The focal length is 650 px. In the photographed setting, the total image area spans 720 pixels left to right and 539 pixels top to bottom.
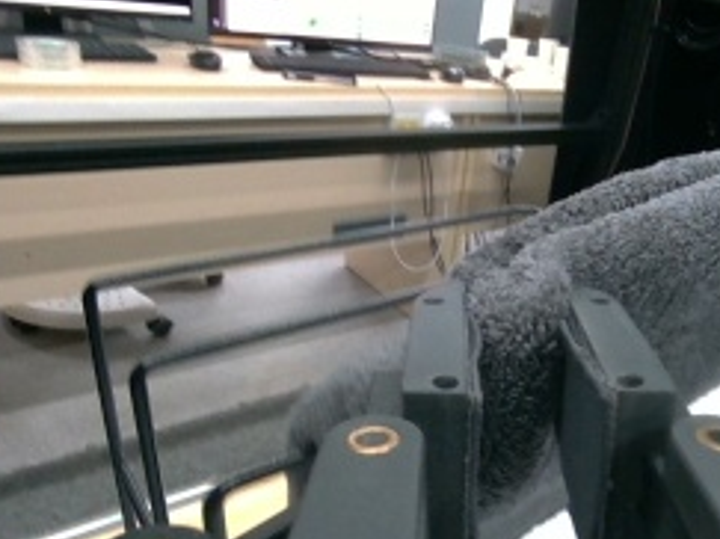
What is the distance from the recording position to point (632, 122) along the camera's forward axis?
1.393m

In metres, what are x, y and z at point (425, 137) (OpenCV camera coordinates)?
(0.126, -0.246, 1.212)

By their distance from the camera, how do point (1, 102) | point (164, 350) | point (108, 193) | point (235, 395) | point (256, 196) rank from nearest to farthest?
1. point (1, 102)
2. point (108, 193)
3. point (256, 196)
4. point (235, 395)
5. point (164, 350)

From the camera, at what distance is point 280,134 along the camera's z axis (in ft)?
3.585

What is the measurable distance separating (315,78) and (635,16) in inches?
27.83

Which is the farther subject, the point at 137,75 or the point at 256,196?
the point at 256,196

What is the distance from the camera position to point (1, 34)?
1529 mm

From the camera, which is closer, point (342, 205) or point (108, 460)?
point (108, 460)

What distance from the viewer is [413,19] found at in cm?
178.1

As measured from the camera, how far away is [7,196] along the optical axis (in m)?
1.250

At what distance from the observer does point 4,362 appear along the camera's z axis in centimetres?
168.1

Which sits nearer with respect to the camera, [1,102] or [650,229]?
[650,229]

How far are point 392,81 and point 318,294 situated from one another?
0.789 m

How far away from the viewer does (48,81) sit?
1.196 m

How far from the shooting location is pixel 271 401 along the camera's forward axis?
1.590 meters

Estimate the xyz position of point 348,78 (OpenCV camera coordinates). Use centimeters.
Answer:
(-2.1, -43.9, 152.1)

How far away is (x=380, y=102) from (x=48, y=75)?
0.638 m

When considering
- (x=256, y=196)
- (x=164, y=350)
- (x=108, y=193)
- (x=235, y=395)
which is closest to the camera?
(x=108, y=193)

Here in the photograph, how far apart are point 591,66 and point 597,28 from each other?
7.9 cm

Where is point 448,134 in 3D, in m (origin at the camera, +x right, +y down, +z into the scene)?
(0.174, -0.257, 1.235)

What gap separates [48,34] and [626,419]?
1.744 metres

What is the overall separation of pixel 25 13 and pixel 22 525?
1066 millimetres

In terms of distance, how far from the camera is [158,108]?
1250 mm
